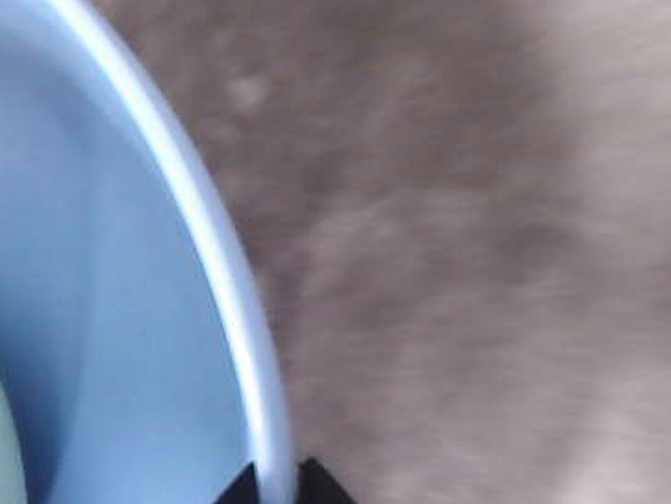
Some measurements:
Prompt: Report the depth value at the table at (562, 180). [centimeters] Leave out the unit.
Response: 14.8

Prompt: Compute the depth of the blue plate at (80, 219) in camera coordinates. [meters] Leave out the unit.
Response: 0.133

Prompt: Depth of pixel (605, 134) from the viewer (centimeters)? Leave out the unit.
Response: 14.6

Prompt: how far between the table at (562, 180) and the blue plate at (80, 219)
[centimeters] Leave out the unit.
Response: 8.2

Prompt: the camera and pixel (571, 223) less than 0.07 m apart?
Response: No.

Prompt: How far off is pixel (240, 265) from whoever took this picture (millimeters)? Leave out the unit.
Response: 116

